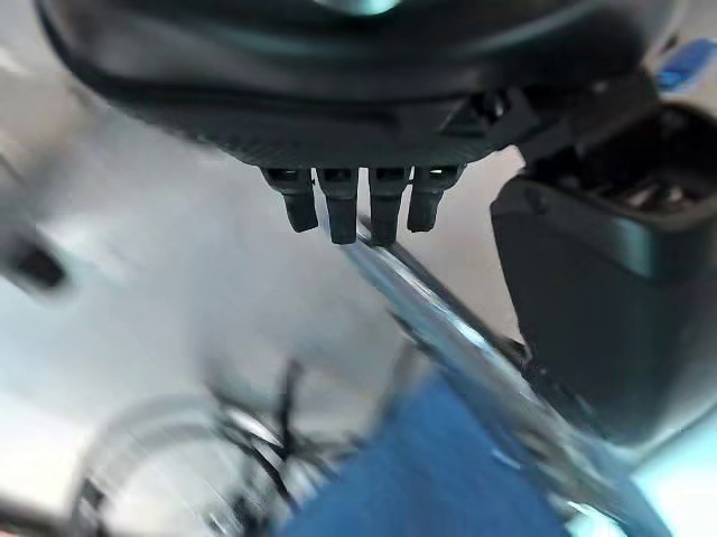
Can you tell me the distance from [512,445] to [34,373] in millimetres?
756

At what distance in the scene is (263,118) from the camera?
60 mm

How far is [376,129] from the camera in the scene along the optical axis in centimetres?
6.7

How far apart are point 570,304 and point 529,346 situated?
0.081ft

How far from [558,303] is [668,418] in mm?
25

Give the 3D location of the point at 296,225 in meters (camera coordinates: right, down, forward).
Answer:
(-0.041, -0.029, 0.175)

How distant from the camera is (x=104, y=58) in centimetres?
4.4

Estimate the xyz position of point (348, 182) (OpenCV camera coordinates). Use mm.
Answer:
(-10, -36, 125)

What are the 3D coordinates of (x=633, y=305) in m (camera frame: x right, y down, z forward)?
(0.035, 0.003, 0.046)

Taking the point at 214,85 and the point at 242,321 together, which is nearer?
the point at 214,85

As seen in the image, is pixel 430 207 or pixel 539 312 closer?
pixel 539 312

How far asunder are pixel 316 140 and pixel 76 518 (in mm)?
649

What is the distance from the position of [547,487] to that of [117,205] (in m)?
0.659

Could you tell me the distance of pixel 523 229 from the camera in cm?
6.6

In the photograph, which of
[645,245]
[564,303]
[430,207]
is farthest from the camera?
[430,207]

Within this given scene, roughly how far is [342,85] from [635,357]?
61 millimetres

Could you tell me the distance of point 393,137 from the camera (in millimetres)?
70

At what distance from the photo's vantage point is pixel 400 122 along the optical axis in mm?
63

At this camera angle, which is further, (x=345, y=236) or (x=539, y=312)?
(x=345, y=236)

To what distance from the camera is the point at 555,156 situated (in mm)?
52

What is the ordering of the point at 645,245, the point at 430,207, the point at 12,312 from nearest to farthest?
the point at 645,245 < the point at 430,207 < the point at 12,312

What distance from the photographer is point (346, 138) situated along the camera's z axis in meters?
0.071

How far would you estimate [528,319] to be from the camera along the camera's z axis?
0.080 metres
